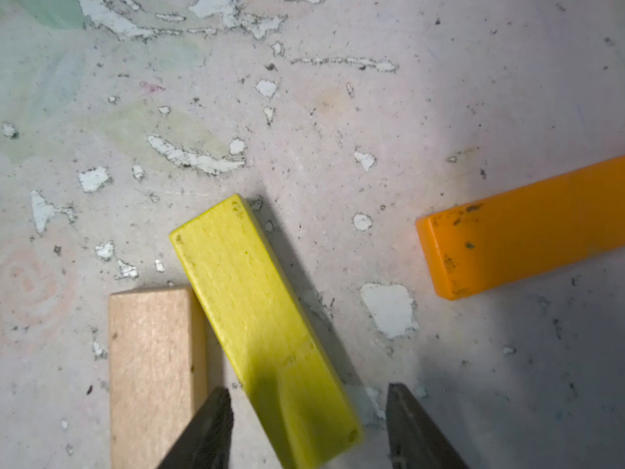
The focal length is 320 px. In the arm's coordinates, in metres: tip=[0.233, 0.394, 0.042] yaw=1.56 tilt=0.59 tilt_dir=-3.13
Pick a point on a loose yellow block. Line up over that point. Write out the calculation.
Loose yellow block: at (265, 332)
Where the gripper would land: (303, 384)
Error right in the picture ≈ -0.013 m
Error up in the picture ≈ 0.015 m
Picture right, in the arm's axes = (cos(yaw), sin(yaw)) = (cos(1.56), sin(1.56)) = (0.011, 1.000)
Picture up, in the arm's axes = (-sin(yaw), cos(yaw)) = (-1.000, 0.011)
Move = error right × picture right + error up × picture up = -0.013 × (0.011, 1.000) + 0.015 × (-1.000, 0.011) = (-0.015, -0.013) m
Goal = tip + move = (0.233, 0.394) + (-0.015, -0.013) = (0.218, 0.381) m
Length of the move = √((-0.015)² + (-0.013)²) = 0.01985 m
Lined up before moving (within 0.02 m)? 0.01985 < 0.02, so yes
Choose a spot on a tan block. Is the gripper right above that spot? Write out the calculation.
Tan block: at (150, 376)
Where the gripper would land: (303, 384)
Error right in the picture ≈ -0.054 m
Error up in the picture ≈ 0.000 m
Picture right, in the arm's axes = (cos(yaw), sin(yaw)) = (cos(1.56), sin(1.56)) = (0.011, 1.000)
Picture up, in the arm's axes = (-sin(yaw), cos(yaw)) = (-1.000, 0.011)
Move = error right × picture right + error up × picture up = -0.054 × (0.011, 1.000) + 0.000 × (-1.000, 0.011) = (-0.001, -0.054) m
Goal = tip + move = (0.233, 0.394) + (-0.001, -0.054) = (0.232, 0.340) m
Length of the move = √((-0.001)² + (-0.054)²) = 0.054 m
Lined up (within 0.02 m)? 0.054 ≥ 0.02, so no
